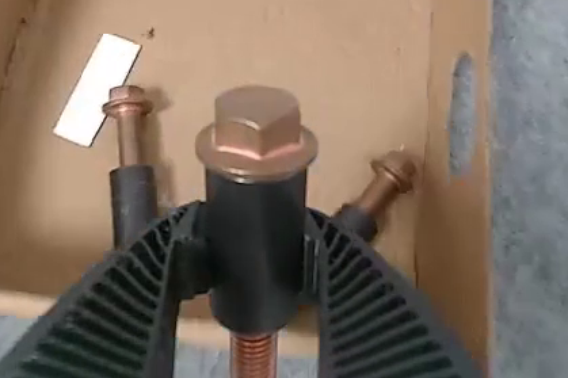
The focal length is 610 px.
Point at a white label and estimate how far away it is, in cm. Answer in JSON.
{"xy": [98, 107], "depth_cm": 26.4}
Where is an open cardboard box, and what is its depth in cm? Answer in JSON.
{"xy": [456, 107], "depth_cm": 27.9}
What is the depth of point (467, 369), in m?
0.09
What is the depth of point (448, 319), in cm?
20.8
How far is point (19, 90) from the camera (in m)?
0.27
